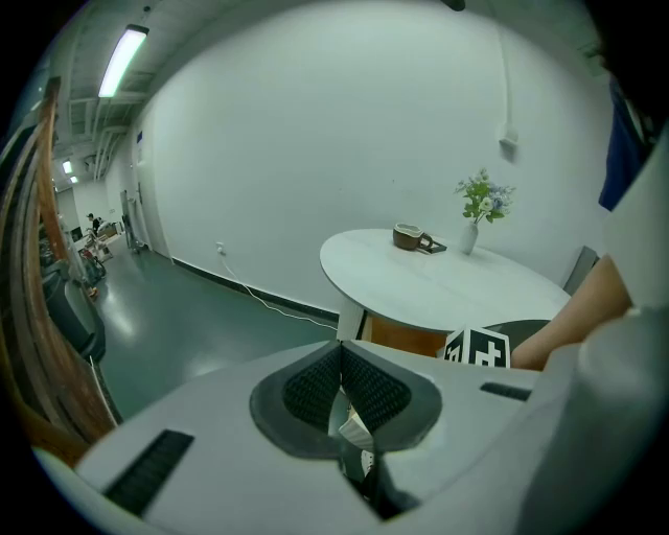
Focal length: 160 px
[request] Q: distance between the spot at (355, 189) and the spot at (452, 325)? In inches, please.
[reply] Roughly 26.9 in in a straight line.
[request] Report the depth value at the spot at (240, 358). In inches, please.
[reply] Its depth is about 31.8 in.
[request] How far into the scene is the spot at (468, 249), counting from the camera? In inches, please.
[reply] Estimated at 21.0 in.
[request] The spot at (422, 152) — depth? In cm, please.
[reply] The depth is 55.7 cm.
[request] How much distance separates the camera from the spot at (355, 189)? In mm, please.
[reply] Somewhere near 709 mm.
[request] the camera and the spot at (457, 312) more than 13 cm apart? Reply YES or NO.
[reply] YES
